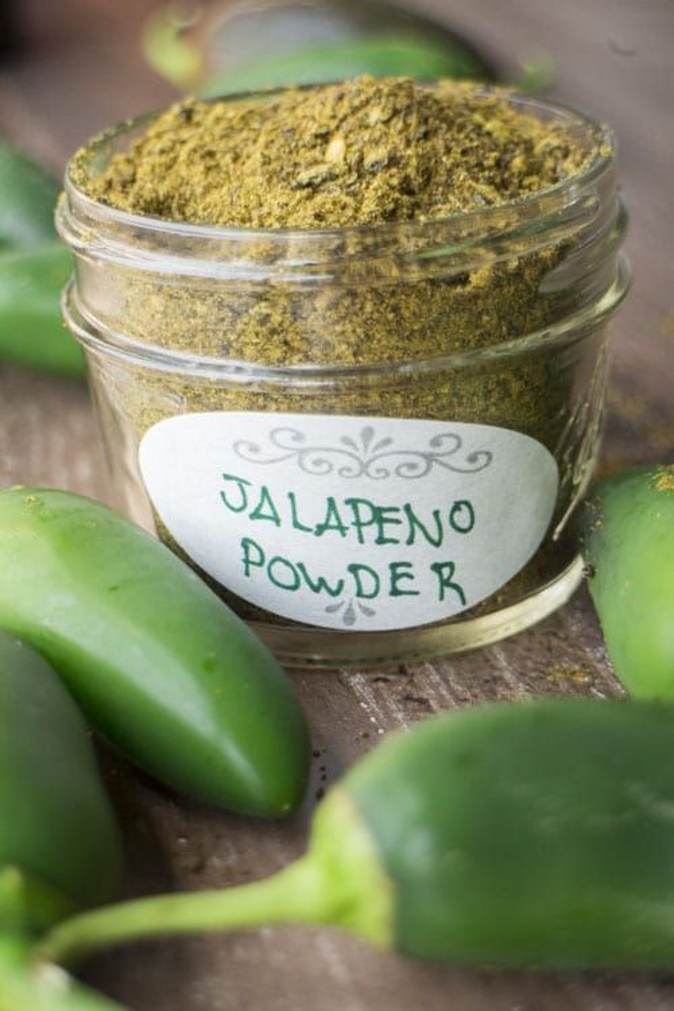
<question>How much does the jar rim measure along its longest side (centimeters)?</question>
<answer>6.6 centimeters</answer>
<question>Tell me how wide the green powder near [370, 264] is. I need it in centimeters.</question>
<answer>6.6 centimeters</answer>
<question>Compute the depth of the small glass jar near [357, 405] in camera coordinates. I need it in centimeters.</question>
<answer>23.7 centimeters</answer>
<question>What's the grasp width for the small glass jar near [357, 405] (centimeters)?</question>
<answer>7.2 centimeters</answer>
